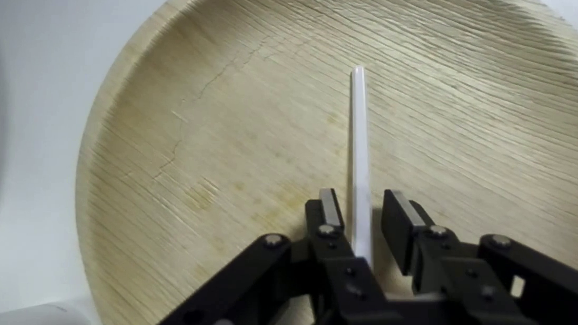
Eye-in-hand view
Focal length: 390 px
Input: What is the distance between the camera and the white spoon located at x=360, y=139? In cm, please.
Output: 18.8
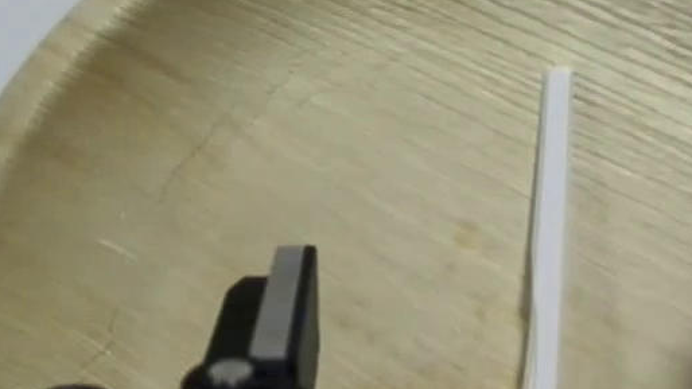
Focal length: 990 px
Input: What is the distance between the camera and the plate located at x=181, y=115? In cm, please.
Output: 21.9
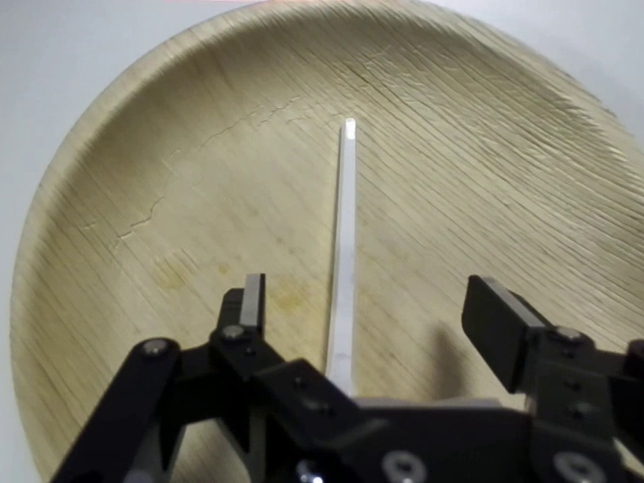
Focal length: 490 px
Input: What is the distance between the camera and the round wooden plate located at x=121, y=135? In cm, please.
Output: 17.5
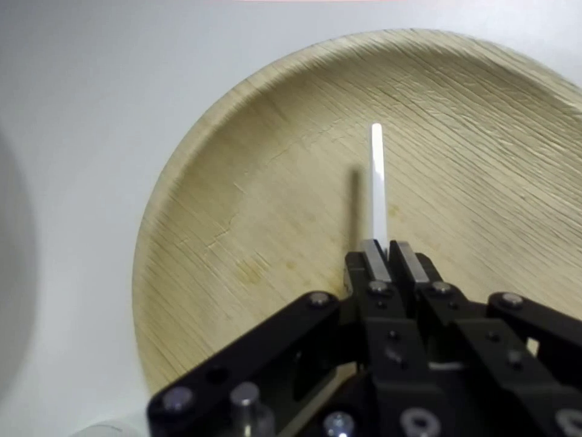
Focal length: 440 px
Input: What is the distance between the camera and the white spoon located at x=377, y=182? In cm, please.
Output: 19.6
